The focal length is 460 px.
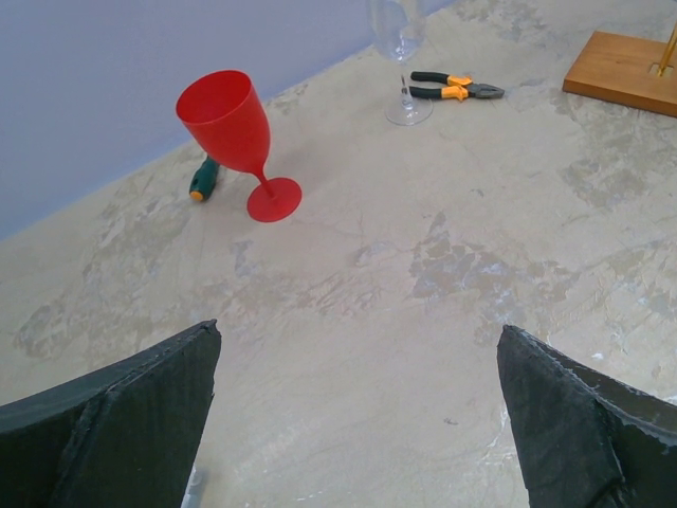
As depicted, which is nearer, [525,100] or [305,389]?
[305,389]

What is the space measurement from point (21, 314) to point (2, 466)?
2.089 feet

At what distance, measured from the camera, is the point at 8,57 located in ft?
1.873

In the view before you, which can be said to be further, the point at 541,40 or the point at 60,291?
the point at 541,40

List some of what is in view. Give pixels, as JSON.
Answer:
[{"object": "tall clear glass", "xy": [399, 53]}, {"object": "red wine glass", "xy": [235, 127]}]

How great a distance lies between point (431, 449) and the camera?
390 mm

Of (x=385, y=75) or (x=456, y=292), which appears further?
(x=385, y=75)

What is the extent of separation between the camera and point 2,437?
0.216 feet

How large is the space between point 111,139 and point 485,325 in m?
0.579

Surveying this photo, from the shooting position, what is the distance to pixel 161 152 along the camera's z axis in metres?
0.719

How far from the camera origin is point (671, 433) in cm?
6.0

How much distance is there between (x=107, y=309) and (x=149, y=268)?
0.220ft

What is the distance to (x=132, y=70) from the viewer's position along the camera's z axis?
0.636 metres

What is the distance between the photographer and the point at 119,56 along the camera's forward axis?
0.619 m

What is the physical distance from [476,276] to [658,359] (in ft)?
0.601

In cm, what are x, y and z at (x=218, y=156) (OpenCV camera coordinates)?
(-12.6, -10.4, 49.7)

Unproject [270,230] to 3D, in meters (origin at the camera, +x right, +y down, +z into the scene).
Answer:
(-0.083, -0.029, 0.579)

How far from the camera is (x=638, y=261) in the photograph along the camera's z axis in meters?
0.435
